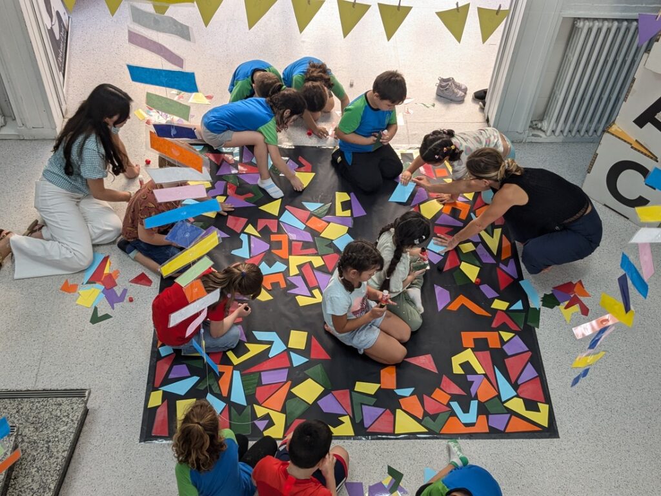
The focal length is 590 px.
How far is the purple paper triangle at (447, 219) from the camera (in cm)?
356.4
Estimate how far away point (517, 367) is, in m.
2.906
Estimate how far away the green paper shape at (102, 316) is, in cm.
295.1
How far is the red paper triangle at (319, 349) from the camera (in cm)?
286.7
